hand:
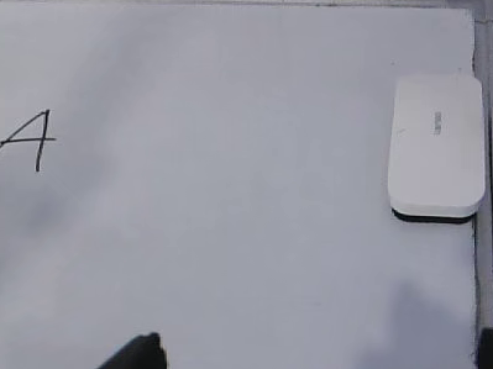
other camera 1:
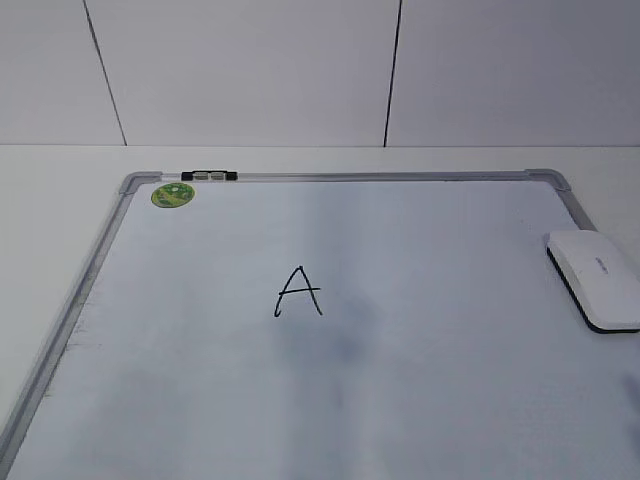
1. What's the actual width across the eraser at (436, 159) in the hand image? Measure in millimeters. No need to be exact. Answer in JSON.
{"value_mm": 63}
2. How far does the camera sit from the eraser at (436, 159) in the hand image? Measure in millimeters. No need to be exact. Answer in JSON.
{"value_mm": 405}
